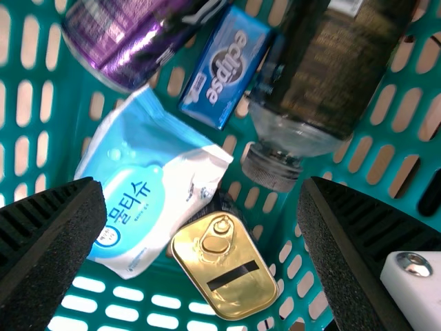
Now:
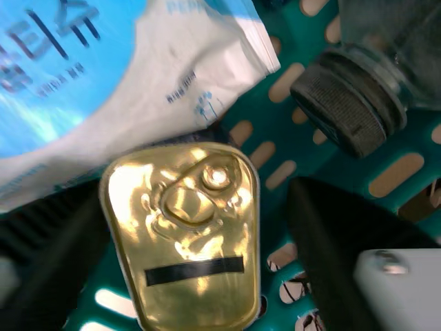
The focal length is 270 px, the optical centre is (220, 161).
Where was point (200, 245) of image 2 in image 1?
[229, 261]
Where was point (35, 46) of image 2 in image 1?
[128, 204]
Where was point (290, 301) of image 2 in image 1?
[294, 275]
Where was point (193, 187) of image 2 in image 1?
[212, 234]
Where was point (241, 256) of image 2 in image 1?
[253, 260]
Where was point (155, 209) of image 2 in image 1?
[199, 250]
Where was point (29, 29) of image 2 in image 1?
[125, 199]
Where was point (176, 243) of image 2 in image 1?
[216, 264]
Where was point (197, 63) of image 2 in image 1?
[193, 178]
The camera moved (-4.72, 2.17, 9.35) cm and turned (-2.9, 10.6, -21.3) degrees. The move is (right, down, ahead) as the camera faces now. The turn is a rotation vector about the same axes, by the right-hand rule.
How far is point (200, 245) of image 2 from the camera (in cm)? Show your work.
Match in image 1: (229, 261)
Lens distortion: small
Corrected for the turn = (229, 261) rotated by (2.9, -10.6, 21.3) degrees = (145, 235)
Parallax in x = 145 - 200 = -55 px
Pixels from centre = 145 - 220 = -75 px
Depth = (focal length * move right - pixels from centre * move ahead) / parallax = (270 * (-4.72) - (-75) * 9.35) / (-55) = (-1274.4 - (-701.25)) / (-55) = -573.15 / (-55) = 10.4 cm
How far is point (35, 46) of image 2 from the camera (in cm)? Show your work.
Match in image 1: (128, 204)
Lens distortion: small
Corrected for the turn = (128, 204) rotated by (2.9, -10.6, 21.3) degrees = (61, 144)
Parallax in y = 144 - 46 = 98 px
Pixels from centre = 144 - 161 = -17 px
Depth = (focal length * move down - pixels from centre * move ahead) / parallax = (270 * 2.17 - (-17) * 9.35) / 98 = (585.9 - (-158.95)) / 98 = 744.85 / 98 = 7.6 cm
